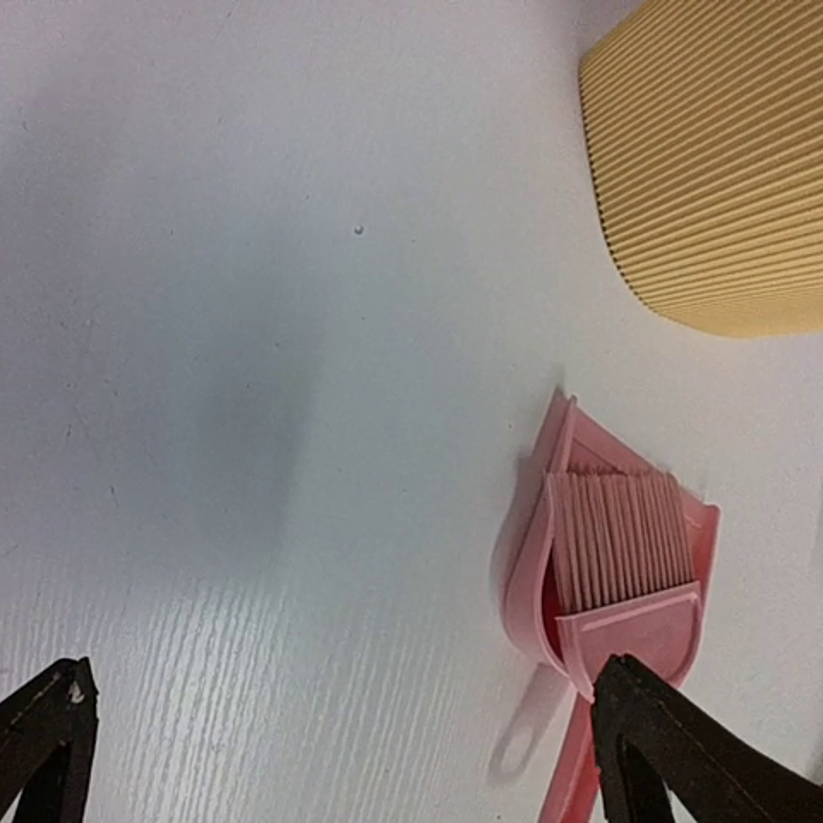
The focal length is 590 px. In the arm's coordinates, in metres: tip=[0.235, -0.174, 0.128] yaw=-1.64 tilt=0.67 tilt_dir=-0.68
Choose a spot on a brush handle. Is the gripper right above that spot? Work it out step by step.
Brush handle: at (573, 789)
Where the gripper would land: (206, 574)
Gap right in the image ≈ 0.155 m
Gap up in the image ≈ -0.118 m
Image right, in the arm's axes = (cos(yaw), sin(yaw)) = (cos(-1.64), sin(-1.64)) = (-0.069, -0.998)
Image up, in the arm's axes = (-sin(yaw), cos(yaw)) = (0.998, -0.069)
Move = gap right * image right + gap up * image up = 0.155 * (-0.069, -0.998) + (-0.118) * (0.998, -0.069) = (-0.128, -0.147) m
Target = tip + move = (0.235, -0.174) + (-0.128, -0.147) = (0.107, -0.321) m
Distance to move = sqrt((-0.128)^2 + (-0.147)^2) = 0.195 m
Lined up (within 0.02 m)? 0.195 >= 0.02, so no
